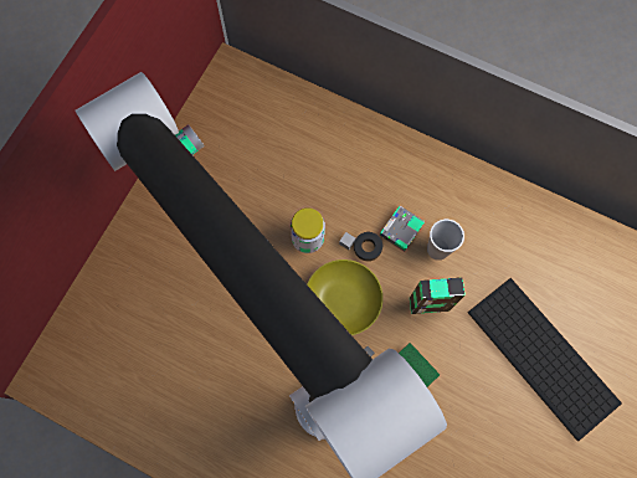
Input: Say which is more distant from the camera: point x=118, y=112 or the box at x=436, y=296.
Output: the box at x=436, y=296
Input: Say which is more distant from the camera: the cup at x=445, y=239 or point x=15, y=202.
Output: the cup at x=445, y=239
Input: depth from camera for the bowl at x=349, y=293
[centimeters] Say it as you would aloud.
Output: one hundred fifty-nine centimetres
